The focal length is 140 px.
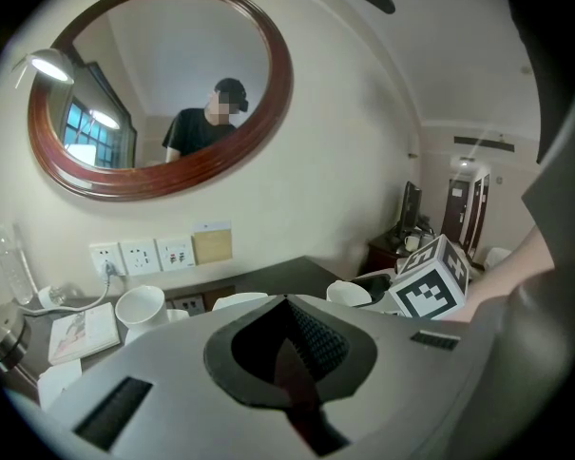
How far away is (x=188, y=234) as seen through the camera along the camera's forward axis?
0.324 m

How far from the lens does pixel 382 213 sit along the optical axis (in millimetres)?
1081

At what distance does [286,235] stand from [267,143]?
12.19 inches

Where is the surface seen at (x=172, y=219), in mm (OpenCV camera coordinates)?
(-278, -24, 292)

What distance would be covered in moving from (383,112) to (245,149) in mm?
1177

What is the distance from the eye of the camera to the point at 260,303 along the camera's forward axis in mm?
94

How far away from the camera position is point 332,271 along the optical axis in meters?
0.788

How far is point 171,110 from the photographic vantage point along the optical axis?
0.685 ft

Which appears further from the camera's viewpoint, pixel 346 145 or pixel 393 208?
pixel 393 208

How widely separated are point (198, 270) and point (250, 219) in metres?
0.211

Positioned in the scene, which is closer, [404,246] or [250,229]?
[250,229]

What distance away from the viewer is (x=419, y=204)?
4.058ft

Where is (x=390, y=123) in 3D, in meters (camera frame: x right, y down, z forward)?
(0.873, -0.892, 0.881)

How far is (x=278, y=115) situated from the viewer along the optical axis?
14.20 inches

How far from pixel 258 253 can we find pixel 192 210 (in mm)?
237

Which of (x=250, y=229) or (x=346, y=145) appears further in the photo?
(x=346, y=145)

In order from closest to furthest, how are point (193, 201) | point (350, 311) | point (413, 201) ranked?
point (350, 311) < point (193, 201) < point (413, 201)

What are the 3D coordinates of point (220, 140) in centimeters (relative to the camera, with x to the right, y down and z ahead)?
(-16.2, -21.8, 29.4)

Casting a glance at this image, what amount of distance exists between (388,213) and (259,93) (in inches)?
54.27

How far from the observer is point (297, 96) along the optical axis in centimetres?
38.4

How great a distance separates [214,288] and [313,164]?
526mm

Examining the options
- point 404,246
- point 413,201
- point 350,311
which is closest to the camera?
point 350,311

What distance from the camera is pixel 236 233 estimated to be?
403 mm
